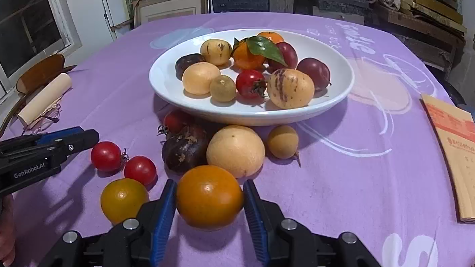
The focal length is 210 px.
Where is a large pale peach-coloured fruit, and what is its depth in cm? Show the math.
Location: (235, 151)
Opposite edges: (212, 137), (263, 163)
Apparent span = sqrt((263 - 212)^2 + (163 - 137)^2) = 57 px
Actual span: about 4.5 cm
Depth = focal length * actual span / apparent span = 210 * 4.5 / 57 = 16.6 cm
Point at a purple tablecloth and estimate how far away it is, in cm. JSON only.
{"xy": [329, 215], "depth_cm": 12.7}
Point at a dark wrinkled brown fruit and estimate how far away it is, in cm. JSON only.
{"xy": [183, 148], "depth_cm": 15.8}
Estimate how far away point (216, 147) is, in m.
0.16
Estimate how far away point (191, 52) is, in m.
0.31
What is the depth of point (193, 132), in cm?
16.9
